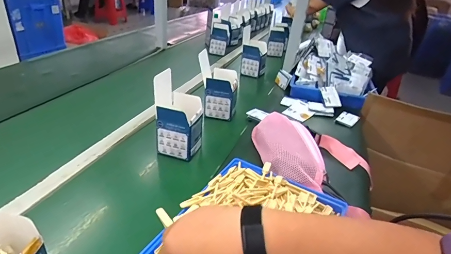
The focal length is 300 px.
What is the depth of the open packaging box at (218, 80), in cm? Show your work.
Endpoints: (206, 49), (213, 118)
True size ≈ 19.8 cm
Size in pixels = √((213 - 206)² + (118 - 49)²) = 69 px
Depth = focal length × true size / size in pixels = 300 × 19.8 / 69 = 86.1 cm
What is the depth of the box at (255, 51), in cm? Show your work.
Endpoints: (250, 25), (247, 76)
True size ≈ 20.0 cm
Size in pixels = √((250 - 247)² + (76 - 25)²) = 51 px
Depth = focal length × true size / size in pixels = 300 × 20.0 / 51 = 117.6 cm
